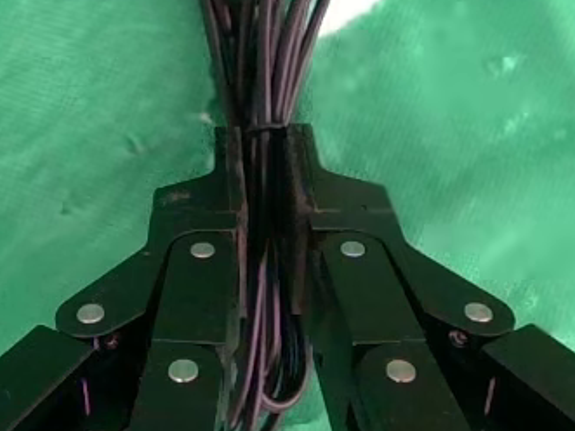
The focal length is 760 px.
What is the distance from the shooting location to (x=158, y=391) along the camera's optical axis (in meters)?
0.086

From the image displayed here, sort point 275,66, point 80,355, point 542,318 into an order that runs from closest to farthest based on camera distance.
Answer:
point 80,355, point 275,66, point 542,318

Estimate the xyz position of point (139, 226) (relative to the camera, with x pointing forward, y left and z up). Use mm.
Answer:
(175, 35, -2)

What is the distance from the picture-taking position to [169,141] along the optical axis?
17.4 centimetres

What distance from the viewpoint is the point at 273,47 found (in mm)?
152

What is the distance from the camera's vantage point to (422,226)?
182 millimetres

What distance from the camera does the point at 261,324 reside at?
15.3 centimetres

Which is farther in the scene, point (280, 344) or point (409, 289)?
point (280, 344)

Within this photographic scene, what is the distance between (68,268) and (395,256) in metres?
0.090

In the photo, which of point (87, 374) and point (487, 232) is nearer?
point (87, 374)

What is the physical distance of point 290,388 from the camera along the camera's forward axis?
15.8cm

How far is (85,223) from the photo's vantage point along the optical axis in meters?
0.174

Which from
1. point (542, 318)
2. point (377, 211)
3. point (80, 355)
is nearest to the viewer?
point (80, 355)

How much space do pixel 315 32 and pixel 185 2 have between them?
0.102 ft

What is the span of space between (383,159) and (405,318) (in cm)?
8.2

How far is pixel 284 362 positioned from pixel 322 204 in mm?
42

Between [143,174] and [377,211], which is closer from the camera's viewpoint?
[377,211]

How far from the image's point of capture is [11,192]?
171mm

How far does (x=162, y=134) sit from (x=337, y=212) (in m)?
0.062

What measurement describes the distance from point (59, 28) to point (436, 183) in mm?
95

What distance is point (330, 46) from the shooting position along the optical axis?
174 mm

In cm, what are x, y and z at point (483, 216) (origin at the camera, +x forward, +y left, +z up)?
(18.3, -4.6, 0.0)

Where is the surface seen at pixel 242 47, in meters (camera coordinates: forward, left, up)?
(0.154, 0.010, 0.035)
